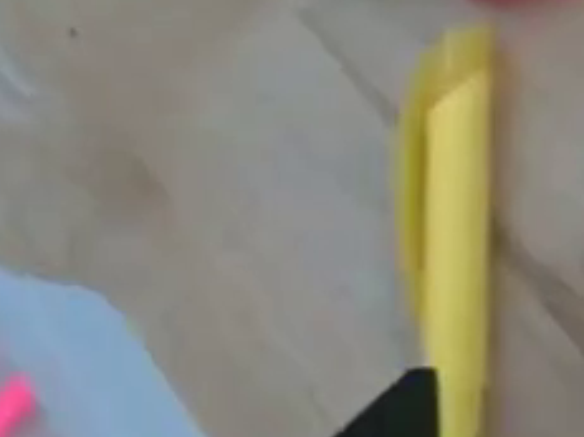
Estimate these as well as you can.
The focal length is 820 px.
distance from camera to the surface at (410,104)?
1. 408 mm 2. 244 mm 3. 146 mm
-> 3
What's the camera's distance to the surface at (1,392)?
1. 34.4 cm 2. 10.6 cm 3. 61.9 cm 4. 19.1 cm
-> 4
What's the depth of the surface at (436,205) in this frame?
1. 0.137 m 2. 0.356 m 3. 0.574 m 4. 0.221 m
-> 1
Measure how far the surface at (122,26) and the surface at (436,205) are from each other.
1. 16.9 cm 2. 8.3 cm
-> 2
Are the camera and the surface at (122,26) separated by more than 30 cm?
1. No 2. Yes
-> 1
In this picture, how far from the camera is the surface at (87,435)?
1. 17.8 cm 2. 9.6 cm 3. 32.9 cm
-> 1
